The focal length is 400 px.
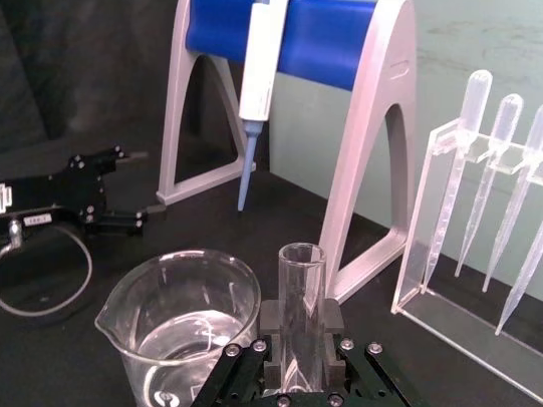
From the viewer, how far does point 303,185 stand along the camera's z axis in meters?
1.037

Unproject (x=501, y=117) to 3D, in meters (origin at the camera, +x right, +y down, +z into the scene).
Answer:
(0.158, -0.059, 0.268)

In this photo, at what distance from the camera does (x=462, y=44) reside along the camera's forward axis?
63.3 centimetres

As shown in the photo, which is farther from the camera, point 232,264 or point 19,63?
point 19,63

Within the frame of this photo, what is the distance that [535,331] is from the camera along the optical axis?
37.8 cm

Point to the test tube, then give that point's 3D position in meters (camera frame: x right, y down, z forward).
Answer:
(300, 290), at (0.010, 0.031, 0.141)

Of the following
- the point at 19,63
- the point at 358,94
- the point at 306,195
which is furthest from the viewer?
the point at 19,63

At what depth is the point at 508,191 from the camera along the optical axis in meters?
0.677

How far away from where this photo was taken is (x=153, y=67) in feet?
2.652

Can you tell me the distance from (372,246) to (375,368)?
33.9 cm

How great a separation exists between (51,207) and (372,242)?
35.7 cm

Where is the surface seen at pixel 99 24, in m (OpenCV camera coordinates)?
(-0.319, -0.333, 0.716)

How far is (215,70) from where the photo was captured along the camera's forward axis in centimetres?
52.8

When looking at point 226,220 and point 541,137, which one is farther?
point 226,220

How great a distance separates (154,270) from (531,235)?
2.198ft

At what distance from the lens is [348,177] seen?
1.082 feet

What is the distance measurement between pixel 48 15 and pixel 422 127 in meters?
0.696

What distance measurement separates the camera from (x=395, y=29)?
0.284 m
